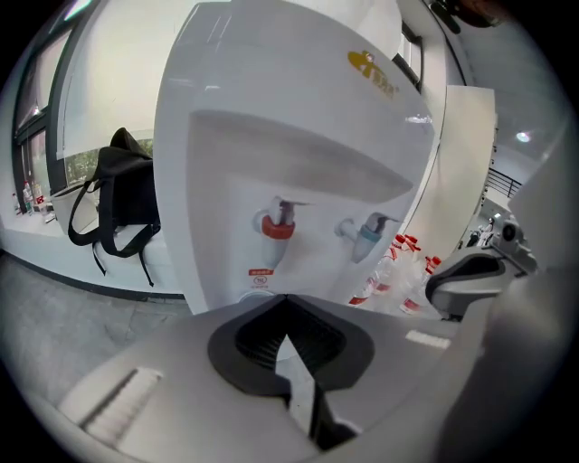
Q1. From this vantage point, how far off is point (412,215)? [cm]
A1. 89.7 cm

